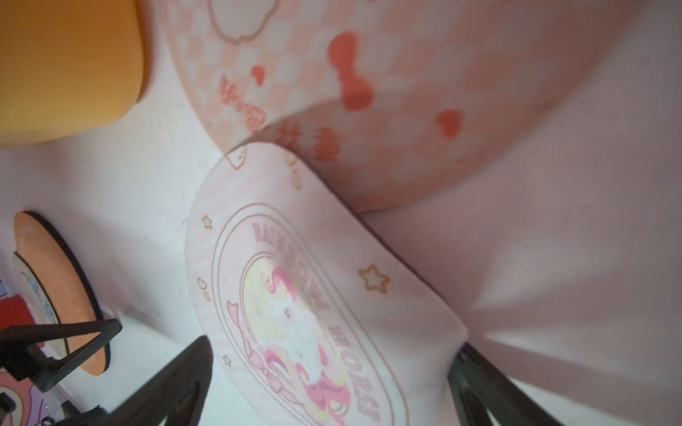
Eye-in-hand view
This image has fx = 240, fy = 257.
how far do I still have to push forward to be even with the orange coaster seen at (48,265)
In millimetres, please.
I'd say 174 mm.

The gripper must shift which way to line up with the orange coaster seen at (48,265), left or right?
From what I can see, left.

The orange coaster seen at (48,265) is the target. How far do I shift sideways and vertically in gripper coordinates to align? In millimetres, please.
Move 357 mm to the left and 101 mm down.

